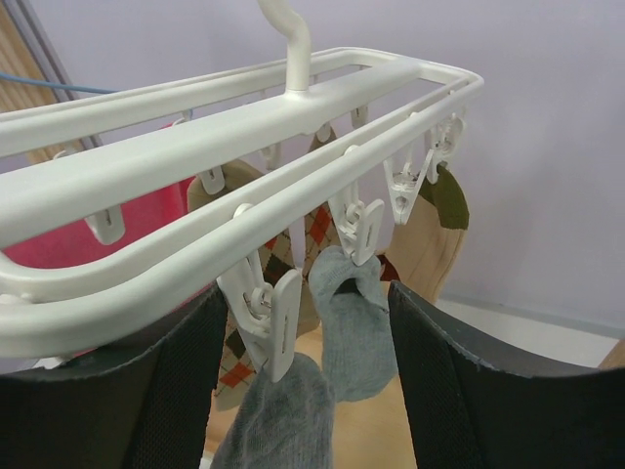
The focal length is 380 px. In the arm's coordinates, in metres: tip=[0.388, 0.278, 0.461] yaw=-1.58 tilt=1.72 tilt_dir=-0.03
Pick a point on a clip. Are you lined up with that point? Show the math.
Clip: at (276, 318)
Going straight down, the gripper lands at: (306, 288)
Gap right in the image: about -0.011 m
Gap up in the image: about -0.011 m
Image right, in the arm's axes = (cos(yaw), sin(yaw)) = (cos(-1.58), sin(-1.58)) = (-0.009, -1.000)
Image up, in the arm's axes = (-sin(yaw), cos(yaw)) = (1.000, -0.009)
Move = gap right * image right + gap up * image up = -0.011 * (-0.009, -1.000) + (-0.011) * (1.000, -0.009) = (-0.011, 0.011) m
Target = tip + move = (0.388, 0.278) + (-0.011, 0.011) = (0.377, 0.289) m
Distance to move = sqrt((-0.011)^2 + 0.011^2) = 0.016 m
Lined up (within 0.02 m)? 0.016 < 0.02, so yes
